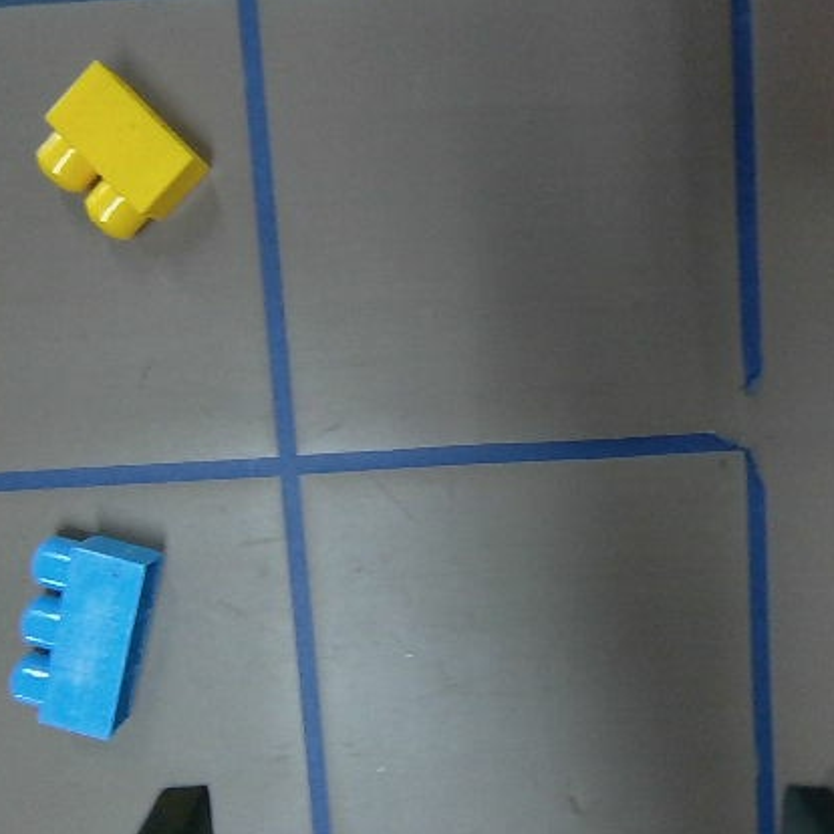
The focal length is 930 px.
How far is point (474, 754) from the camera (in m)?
0.503
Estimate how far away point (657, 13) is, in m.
0.454
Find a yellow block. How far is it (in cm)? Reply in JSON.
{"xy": [109, 150], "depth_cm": 44.6}
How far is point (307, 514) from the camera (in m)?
0.489
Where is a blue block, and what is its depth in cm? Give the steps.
Pixel: (87, 629)
Opposite edges: (61, 728), (102, 537)
Apparent size = √((102 - 61)² + (728 - 537)²) = 195 px
Actual size ≈ 10.1 cm
Depth = focal length × actual size / apparent size = 930 × 10.1 / 195 = 48.2 cm
